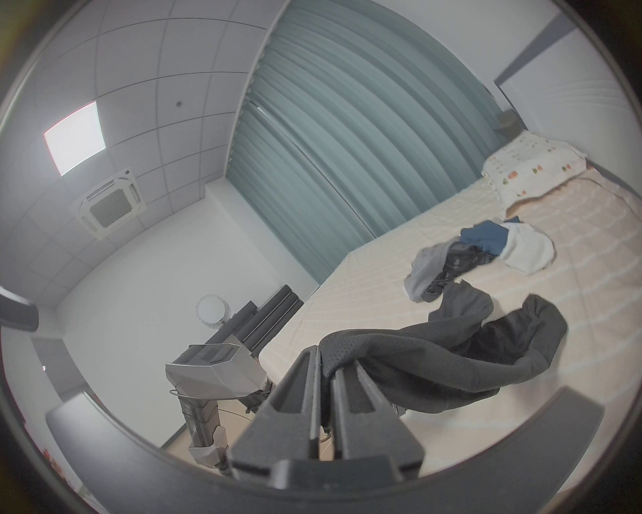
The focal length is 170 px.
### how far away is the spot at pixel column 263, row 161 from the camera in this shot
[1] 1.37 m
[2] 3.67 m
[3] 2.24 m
3

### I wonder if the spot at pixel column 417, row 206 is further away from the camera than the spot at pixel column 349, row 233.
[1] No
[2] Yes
1

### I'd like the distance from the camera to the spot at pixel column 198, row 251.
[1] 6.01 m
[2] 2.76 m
2

